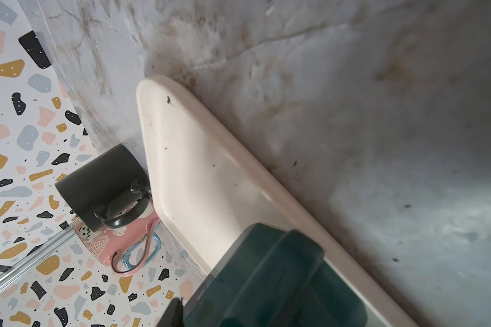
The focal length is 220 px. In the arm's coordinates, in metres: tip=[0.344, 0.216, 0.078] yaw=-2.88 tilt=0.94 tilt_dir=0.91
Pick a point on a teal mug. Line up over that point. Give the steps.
Teal mug: pixel (272, 294)
Where the gripper would land: (292, 220)
Gap right in the picture ≈ 0.013 m, ignoring height (the point only appears left of the landing spot because of the viewpoint)
Gap up in the picture ≈ 0.025 m, ignoring height (the point only appears below the landing spot because of the viewpoint)
Picture right, in the arm's axes = (cos(yaw), sin(yaw)) = (cos(-2.88), sin(-2.88)) = (-0.966, -0.259)
Picture up, in the arm's axes = (-sin(yaw), cos(yaw)) = (0.259, -0.966)
Move = gap right · picture right + gap up · picture up = 0.013 · (-0.966, -0.259) + 0.025 · (0.259, -0.966) = (-0.006, -0.028) m
Target = tip + move = (0.344, 0.216) + (-0.006, -0.028) = (0.338, 0.188) m
Length of the move = √((-0.006)² + (-0.028)²) = 0.029 m
Lined up before moving (within 0.02 m)? 0.029 ≥ 0.02, so no
